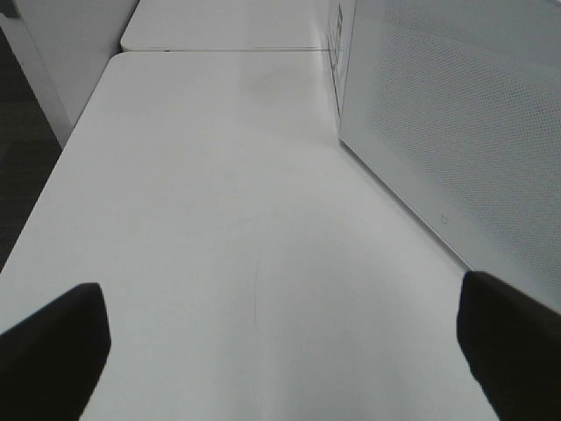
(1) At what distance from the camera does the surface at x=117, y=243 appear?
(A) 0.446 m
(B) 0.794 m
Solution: (A) 0.446 m
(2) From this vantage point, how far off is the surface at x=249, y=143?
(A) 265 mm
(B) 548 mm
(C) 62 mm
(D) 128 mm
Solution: (B) 548 mm
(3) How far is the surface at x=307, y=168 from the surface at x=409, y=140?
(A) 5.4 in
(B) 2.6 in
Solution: (A) 5.4 in
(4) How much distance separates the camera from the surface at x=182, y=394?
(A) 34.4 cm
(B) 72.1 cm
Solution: (A) 34.4 cm
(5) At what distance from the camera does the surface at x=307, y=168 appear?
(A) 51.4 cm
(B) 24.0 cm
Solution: (A) 51.4 cm
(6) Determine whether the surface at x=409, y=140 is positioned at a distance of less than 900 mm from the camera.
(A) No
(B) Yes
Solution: (B) Yes
